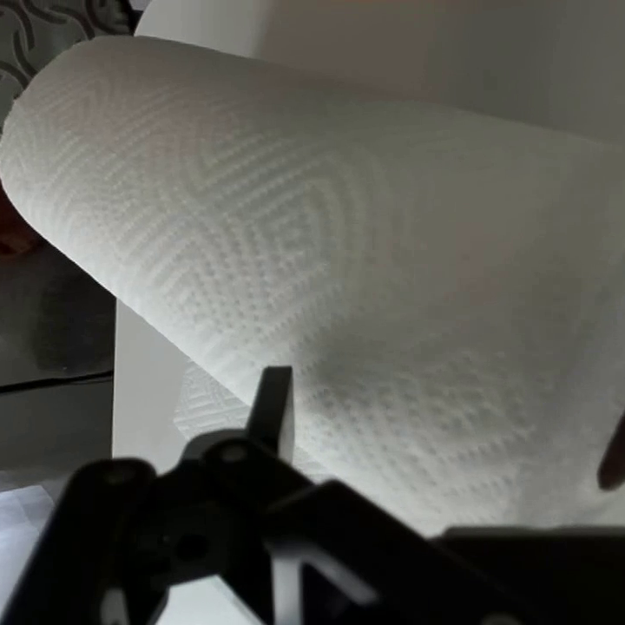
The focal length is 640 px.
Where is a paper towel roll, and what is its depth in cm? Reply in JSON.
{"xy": [328, 217], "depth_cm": 16.3}
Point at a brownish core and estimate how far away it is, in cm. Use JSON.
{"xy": [620, 461], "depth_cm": 16.7}
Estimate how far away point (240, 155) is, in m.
0.190
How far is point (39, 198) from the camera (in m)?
0.274
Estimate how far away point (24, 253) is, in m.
1.152
